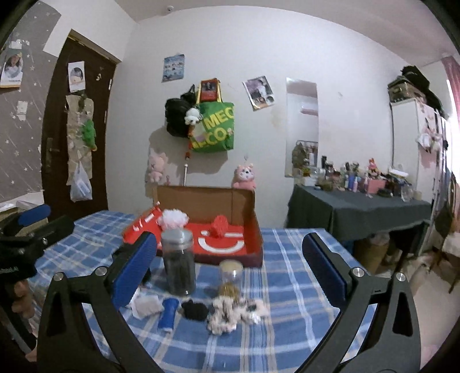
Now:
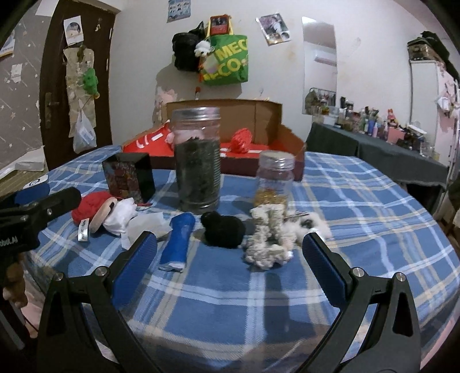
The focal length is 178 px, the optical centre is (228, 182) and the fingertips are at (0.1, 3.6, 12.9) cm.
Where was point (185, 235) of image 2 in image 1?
[172, 312]
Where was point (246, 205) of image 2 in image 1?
[213, 292]
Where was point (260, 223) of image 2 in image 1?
[217, 308]
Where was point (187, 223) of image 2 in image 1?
[173, 305]
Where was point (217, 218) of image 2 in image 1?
[191, 305]
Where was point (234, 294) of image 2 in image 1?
[199, 346]
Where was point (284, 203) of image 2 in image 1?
[236, 294]
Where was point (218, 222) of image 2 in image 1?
[192, 307]
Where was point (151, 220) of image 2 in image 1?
[151, 301]
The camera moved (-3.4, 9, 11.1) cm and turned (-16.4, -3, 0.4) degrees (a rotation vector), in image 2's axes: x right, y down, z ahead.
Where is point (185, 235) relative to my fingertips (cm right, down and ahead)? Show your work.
Same point in image 1: (172, 312)
Lens distortion: too large to triangulate
Depth by eye ≈ 16.6 cm
Right of the camera ≈ -4.2 cm
Down from the camera ≈ 5.1 cm
From the fingertips = (right, down, depth) - fingertips = (-4.2, 5.1, 16.6) - (0.1, 3.6, 12.9) = (-4.3, 1.5, 3.7) cm
Is that point where the fingertips would close? no
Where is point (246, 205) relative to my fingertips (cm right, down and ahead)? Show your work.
Same point in image 1: (213, 292)
Lens distortion: too large to triangulate
Depth by eye ≈ 23.8 cm
Right of the camera = (x - centre x) × depth / focal length = (246 - 228) × 23.8 / 178 = 2.4 cm
Down from the camera = (y - centre y) × depth / focal length = (205 - 182) × 23.8 / 178 = 3.1 cm
From the fingertips = (right, down, depth) - fingertips = (2.4, 3.1, 23.8) - (0.1, 3.6, 12.9) = (2.3, -0.5, 10.9) cm
Is that point where the fingertips would close? no
